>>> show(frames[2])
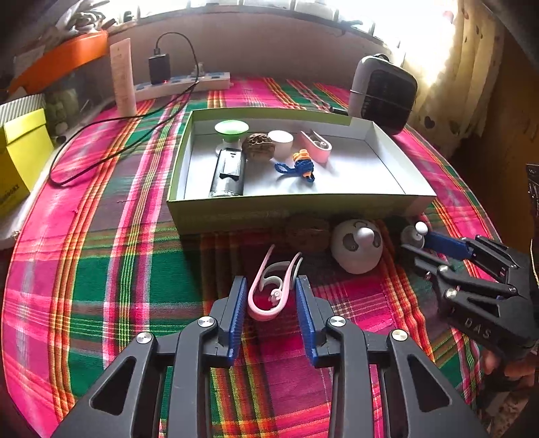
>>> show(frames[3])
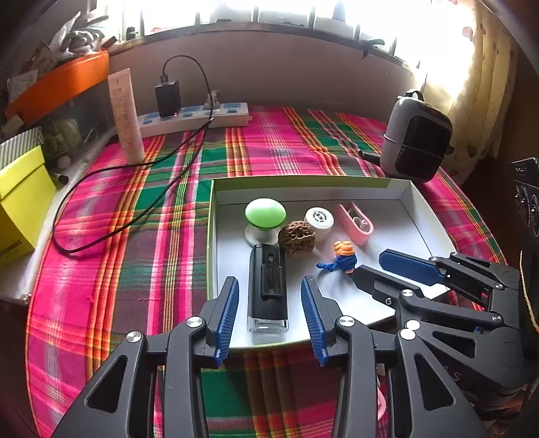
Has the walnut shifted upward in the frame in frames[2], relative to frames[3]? Yes.
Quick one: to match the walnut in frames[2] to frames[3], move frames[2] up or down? Down.
